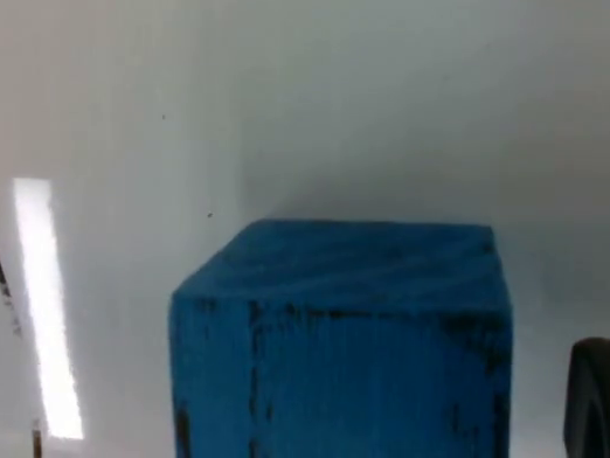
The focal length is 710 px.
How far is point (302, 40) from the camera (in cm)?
14.1
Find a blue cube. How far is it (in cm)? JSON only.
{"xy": [330, 340], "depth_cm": 9.8}
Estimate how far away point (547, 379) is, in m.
0.146
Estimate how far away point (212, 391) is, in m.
0.103
